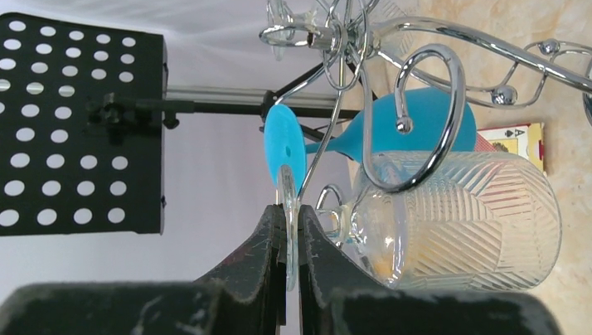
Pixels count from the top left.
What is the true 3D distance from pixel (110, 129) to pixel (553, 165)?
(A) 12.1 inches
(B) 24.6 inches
(B)

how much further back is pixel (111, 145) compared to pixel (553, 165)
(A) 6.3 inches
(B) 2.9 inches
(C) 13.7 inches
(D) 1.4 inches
(A)

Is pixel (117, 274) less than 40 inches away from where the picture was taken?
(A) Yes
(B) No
(A)

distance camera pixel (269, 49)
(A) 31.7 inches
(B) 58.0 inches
(A)

